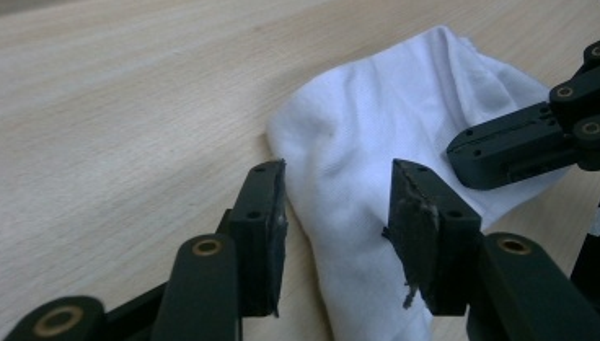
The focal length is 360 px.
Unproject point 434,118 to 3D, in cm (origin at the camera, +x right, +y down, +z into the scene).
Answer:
(6.0, -2.3, 15.4)

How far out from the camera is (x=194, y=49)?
13.4cm

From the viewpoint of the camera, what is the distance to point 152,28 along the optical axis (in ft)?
0.426

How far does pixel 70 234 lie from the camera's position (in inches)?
3.89

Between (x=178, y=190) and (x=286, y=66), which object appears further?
(x=286, y=66)

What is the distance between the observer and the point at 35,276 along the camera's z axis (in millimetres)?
93

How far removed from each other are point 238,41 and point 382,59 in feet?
0.193

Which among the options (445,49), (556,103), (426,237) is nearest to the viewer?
(426,237)

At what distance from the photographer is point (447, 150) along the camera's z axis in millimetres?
148

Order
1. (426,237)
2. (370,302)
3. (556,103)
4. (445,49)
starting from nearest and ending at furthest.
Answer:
(426,237) < (370,302) < (556,103) < (445,49)

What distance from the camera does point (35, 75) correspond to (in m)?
0.108

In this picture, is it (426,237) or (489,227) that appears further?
(489,227)

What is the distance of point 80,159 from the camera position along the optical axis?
10.6cm

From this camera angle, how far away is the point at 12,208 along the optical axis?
9.5cm

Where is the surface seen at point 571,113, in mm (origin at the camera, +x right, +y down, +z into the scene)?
(103, -22, 130)

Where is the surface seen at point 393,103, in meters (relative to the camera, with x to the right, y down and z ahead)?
(0.037, -0.026, 0.137)

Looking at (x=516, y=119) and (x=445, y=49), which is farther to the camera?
(x=445, y=49)

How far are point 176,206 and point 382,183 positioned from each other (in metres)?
0.067

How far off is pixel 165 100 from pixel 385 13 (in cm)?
13.4

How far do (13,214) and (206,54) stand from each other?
0.080 meters

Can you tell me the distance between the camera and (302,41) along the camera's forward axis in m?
0.160

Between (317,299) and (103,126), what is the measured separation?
0.090 metres

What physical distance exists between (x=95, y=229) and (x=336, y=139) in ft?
0.243
